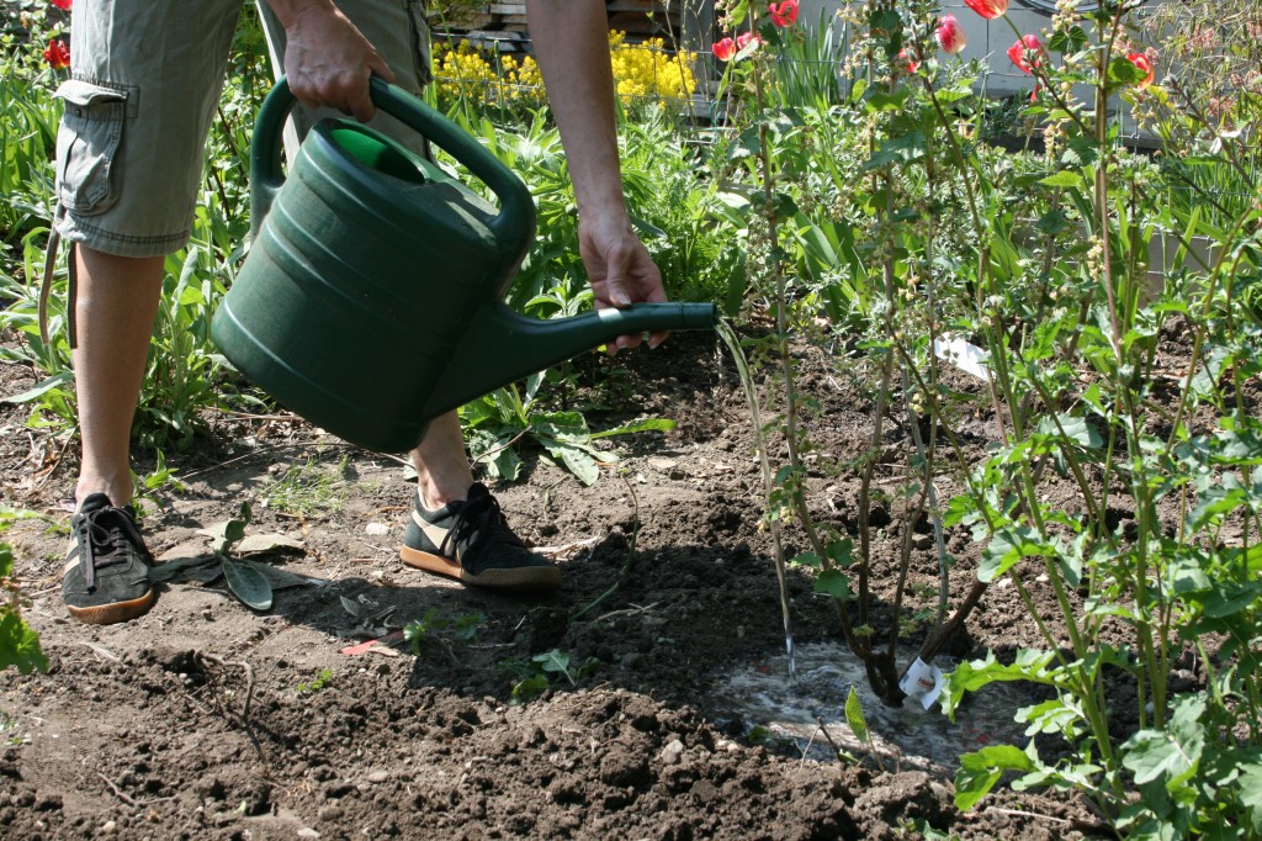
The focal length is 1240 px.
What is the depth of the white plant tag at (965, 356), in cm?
303.1
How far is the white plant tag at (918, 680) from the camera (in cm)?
185.3
